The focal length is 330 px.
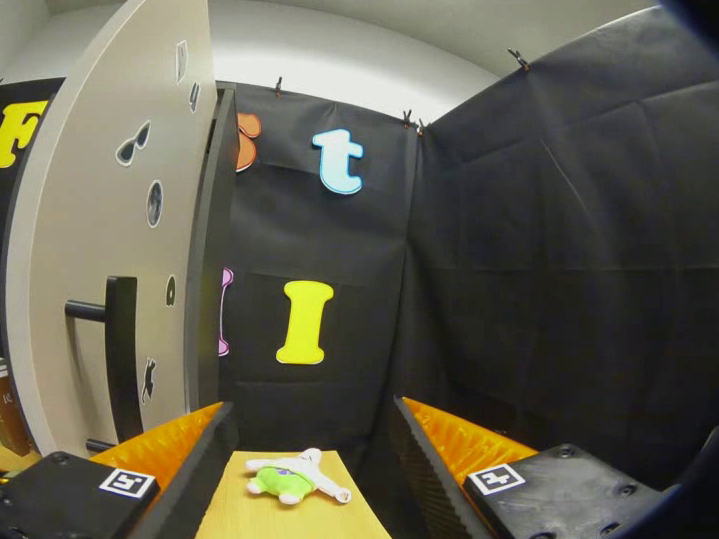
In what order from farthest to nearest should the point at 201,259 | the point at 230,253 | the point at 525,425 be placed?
the point at 230,253 > the point at 525,425 > the point at 201,259

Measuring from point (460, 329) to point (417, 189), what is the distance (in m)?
0.606

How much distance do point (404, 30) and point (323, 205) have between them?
60.75 inches

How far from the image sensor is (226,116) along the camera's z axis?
41.4 cm

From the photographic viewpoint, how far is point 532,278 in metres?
0.667

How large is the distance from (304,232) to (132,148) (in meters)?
0.830

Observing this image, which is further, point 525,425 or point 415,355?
point 415,355

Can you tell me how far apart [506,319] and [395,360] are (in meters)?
0.489

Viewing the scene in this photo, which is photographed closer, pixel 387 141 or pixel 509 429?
pixel 509 429

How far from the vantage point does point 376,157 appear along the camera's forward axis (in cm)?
111.7

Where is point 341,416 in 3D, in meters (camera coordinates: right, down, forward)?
(-0.046, 0.596, 1.038)

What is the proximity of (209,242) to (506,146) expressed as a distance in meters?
0.779

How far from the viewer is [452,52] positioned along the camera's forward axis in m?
1.634

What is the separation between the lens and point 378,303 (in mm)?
1105

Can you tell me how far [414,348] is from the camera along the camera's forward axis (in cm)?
103.2

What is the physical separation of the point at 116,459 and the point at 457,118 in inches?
46.83

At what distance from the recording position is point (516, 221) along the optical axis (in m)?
0.728

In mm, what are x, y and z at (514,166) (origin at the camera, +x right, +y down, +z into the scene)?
(415, -294, 732)

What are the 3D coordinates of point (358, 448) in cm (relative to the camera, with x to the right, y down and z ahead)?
(2.5, 78.6, 107.0)

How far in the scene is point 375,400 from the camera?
1100 millimetres

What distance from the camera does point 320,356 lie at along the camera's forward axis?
3.300 feet

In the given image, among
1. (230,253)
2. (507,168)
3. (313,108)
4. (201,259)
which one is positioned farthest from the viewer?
(313,108)

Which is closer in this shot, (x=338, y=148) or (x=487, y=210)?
(x=487, y=210)
